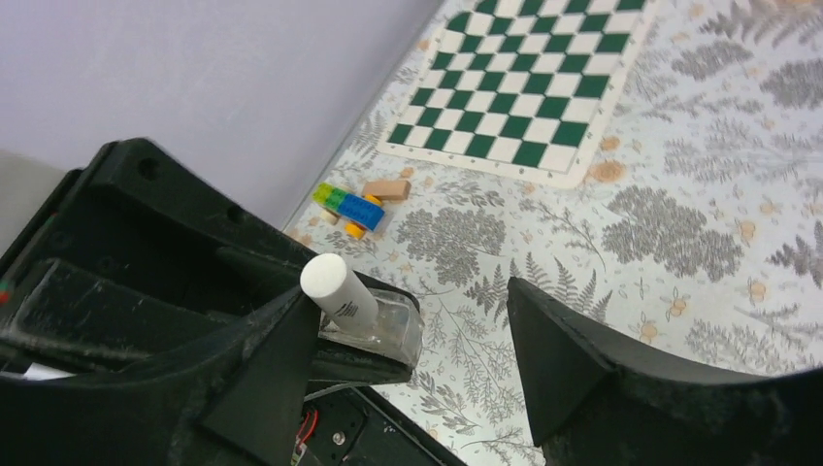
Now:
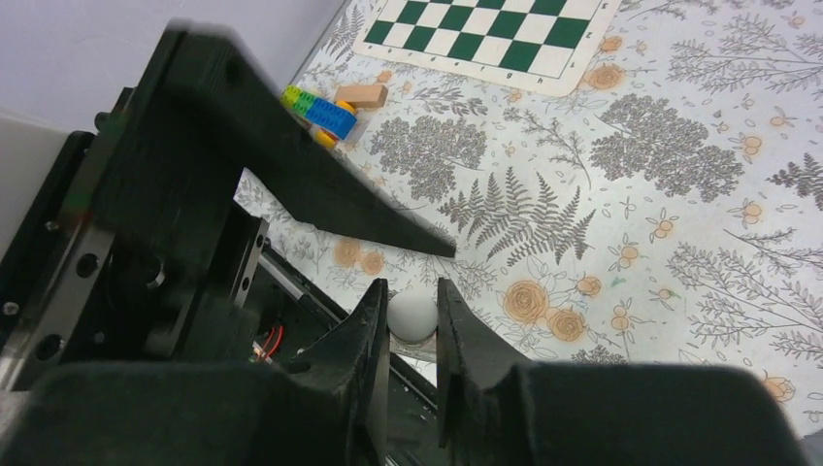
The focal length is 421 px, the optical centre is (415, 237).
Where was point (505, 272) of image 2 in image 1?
hidden
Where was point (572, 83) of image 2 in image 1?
[579, 176]
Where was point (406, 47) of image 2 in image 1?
[426, 146]
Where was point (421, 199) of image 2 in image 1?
[448, 284]
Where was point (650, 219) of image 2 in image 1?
[664, 299]
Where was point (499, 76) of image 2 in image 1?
[512, 171]
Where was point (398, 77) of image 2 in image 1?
[420, 173]
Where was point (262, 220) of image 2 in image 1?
moved
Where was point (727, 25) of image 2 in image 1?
[709, 127]
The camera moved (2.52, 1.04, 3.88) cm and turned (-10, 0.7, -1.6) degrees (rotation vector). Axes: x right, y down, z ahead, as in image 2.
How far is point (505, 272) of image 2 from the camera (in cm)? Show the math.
Same point in image 1: hidden, so can't triangulate
Estimated depth ≈ 40.1 cm
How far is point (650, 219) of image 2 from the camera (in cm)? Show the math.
Same point in image 1: (664, 299)
Lens distortion: small
Corrected for the turn = (664, 299) rotated by (10, -0.7, 1.6) degrees = (653, 232)
Disparity in y = 232 - 219 = 13 px
Pixels from centre = 232 - 237 = -5 px
Depth = (focal length * move down - pixels from centre * move ahead) / disparity = (421 * 1.04 - (-5) * 3.88) / 13 = (437.84 - (-19.4)) / 13 = 457.24 / 13 = 35.2 cm
